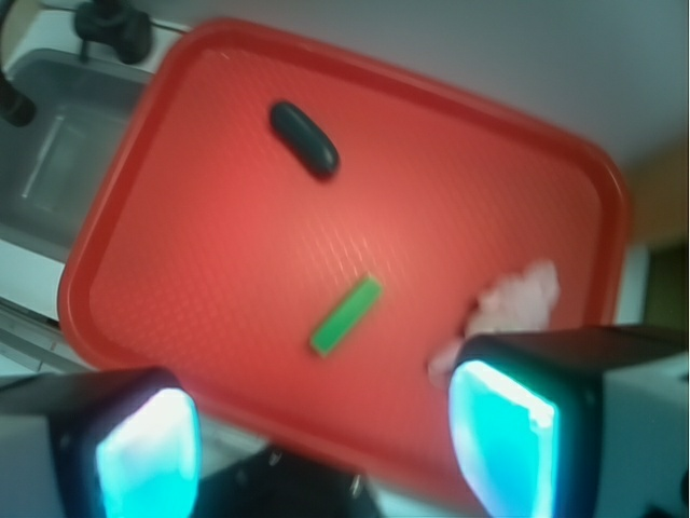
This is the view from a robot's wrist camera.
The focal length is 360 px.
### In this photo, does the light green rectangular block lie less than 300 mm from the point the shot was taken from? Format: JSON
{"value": true}

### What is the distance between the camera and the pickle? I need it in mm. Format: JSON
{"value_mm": 271}

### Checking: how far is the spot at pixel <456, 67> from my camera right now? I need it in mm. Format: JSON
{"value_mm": 297}

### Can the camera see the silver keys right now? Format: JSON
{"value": false}

